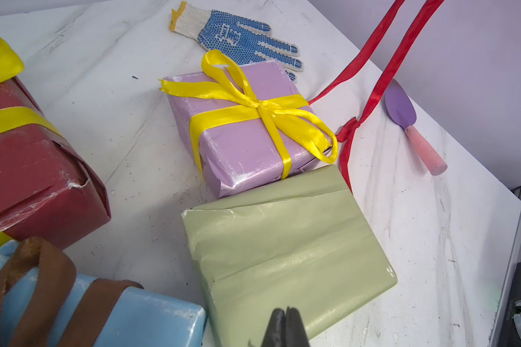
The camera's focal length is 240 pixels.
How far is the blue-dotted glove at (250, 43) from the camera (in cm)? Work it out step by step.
Physical size ~ 20.8 cm
Edges: (171, 21), (295, 56)
Size in pixels = sqrt((295 - 171)**2 + (56 - 21)**2) = 129 px
Distance from the camera = focal length * physical size / size in pixels = 240 * 20.8 / 129 = 38.7 cm
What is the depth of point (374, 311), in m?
0.279
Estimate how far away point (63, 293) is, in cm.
13.8
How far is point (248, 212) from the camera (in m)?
0.211
